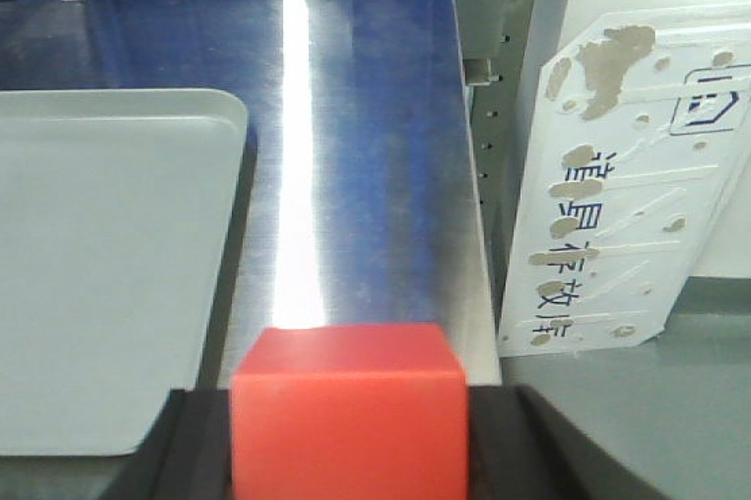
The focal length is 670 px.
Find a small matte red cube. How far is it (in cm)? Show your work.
Pixel: (349, 452)
Endpoints: (232, 462), (467, 460)
Span in the image = sqrt((467 - 232)**2 + (462 - 460)**2) = 235 px
Physical span ~ 3.2 cm
Depth = focal length * physical span / span in the image = 670 * 3.2 / 235 = 9.1 cm
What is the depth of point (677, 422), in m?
1.149
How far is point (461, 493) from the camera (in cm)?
9.4
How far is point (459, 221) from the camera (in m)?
0.346
